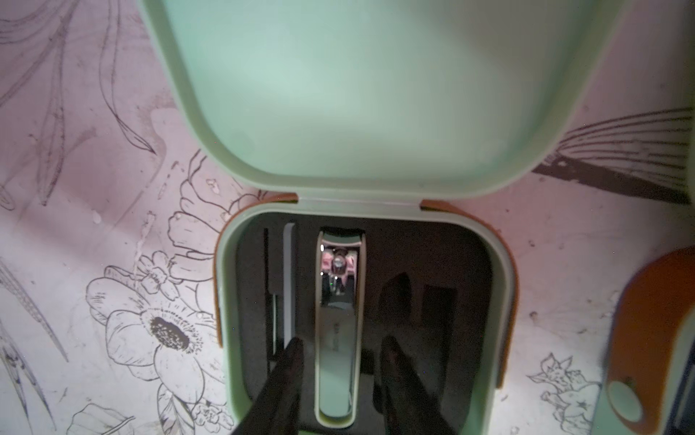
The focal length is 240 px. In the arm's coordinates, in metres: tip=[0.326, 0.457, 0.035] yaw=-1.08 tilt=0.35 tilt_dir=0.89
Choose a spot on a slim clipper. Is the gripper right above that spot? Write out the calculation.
Slim clipper: at (338, 293)
Where the gripper would land: (344, 347)
Offset right in the picture ≈ -0.003 m
Offset up in the picture ≈ 0.022 m
Picture right, in the arm's axes = (cos(yaw), sin(yaw)) = (cos(-1.08), sin(-1.08)) = (0.471, -0.882)
Picture up, in the arm's axes = (-sin(yaw), cos(yaw)) = (0.882, 0.471)
Move = offset right · picture right + offset up · picture up = -0.003 · (0.471, -0.882) + 0.022 · (0.882, 0.471) = (0.018, 0.013) m
Goal = tip + move = (0.326, 0.457) + (0.018, 0.013) = (0.344, 0.470) m
Length of the move = √(0.018² + 0.013²) = 0.022 m
Lined up (within 0.02 m)? 0.022 ≥ 0.02, so no
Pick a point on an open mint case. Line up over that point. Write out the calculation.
Open mint case: at (226, 301)
Where the gripper would land: (344, 347)
Offset right in the picture ≈ -0.048 m
Offset up in the picture ≈ 0.017 m
Picture right, in the arm's axes = (cos(yaw), sin(yaw)) = (cos(-1.08), sin(-1.08)) = (0.471, -0.882)
Picture up, in the arm's axes = (-sin(yaw), cos(yaw)) = (0.882, 0.471)
Move = offset right · picture right + offset up · picture up = -0.048 · (0.471, -0.882) + 0.017 · (0.882, 0.471) = (-0.008, 0.050) m
Goal = tip + move = (0.326, 0.457) + (-0.008, 0.050) = (0.318, 0.507) m
Length of the move = √((-0.008)² + 0.050²) = 0.051 m
Lined up to begin with (within 0.02 m)? 0.051 ≥ 0.02, so no
